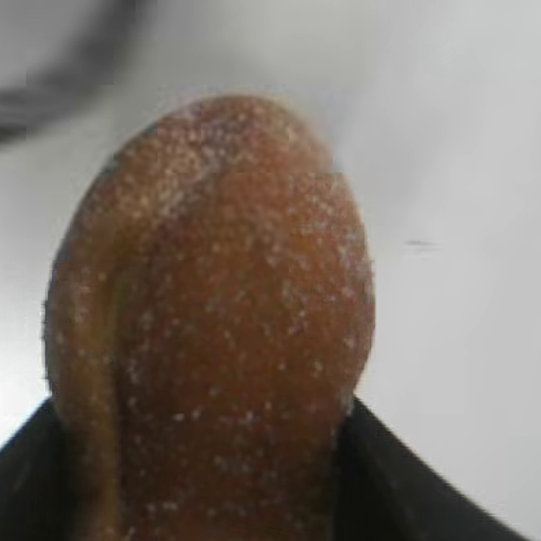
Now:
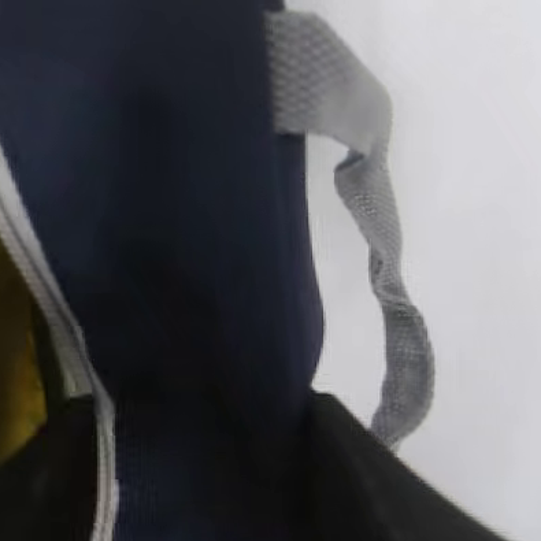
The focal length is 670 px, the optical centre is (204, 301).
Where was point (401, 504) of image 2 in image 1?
on the gripper
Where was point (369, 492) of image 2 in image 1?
on the gripper
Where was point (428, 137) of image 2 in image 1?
out of view
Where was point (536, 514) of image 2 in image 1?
out of view
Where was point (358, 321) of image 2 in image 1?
out of view
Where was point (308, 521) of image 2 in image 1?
on the gripper
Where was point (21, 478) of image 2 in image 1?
on the gripper
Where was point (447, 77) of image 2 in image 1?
out of view
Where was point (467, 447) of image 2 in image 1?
out of view
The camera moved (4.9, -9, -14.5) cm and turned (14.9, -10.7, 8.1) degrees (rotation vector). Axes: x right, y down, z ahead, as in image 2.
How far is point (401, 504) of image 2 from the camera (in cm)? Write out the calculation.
In image 1: it moves with the camera, so can't triangulate
Estimated depth ≈ 8.3 cm
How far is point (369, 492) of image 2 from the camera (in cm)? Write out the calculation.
In image 1: it moves with the camera, so can't triangulate
Estimated depth ≈ 8.5 cm
